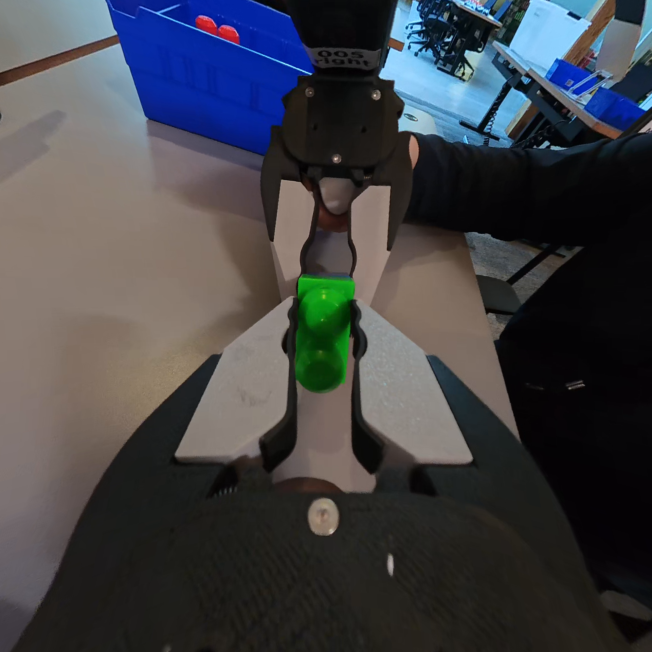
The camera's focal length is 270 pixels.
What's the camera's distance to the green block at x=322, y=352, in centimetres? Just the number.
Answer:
14.0
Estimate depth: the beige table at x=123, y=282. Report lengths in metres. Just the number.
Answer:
0.213
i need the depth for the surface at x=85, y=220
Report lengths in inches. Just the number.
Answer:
9.2
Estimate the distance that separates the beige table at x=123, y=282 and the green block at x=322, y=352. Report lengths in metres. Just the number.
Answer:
0.178
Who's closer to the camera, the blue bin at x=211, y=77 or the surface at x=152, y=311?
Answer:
surface at x=152, y=311
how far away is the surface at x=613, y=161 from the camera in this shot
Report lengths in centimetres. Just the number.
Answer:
30.2
